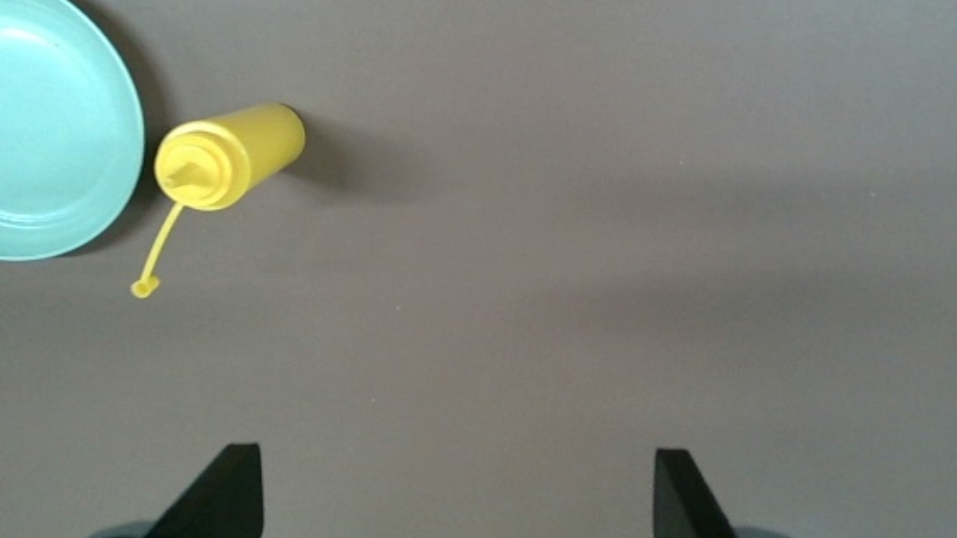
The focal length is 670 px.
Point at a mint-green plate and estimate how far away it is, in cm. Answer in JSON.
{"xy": [28, 113], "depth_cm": 46.3}
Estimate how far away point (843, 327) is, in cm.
54.6
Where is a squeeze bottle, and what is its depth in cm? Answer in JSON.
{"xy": [232, 153], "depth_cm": 35.0}
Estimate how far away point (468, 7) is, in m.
0.47
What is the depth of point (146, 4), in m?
0.45
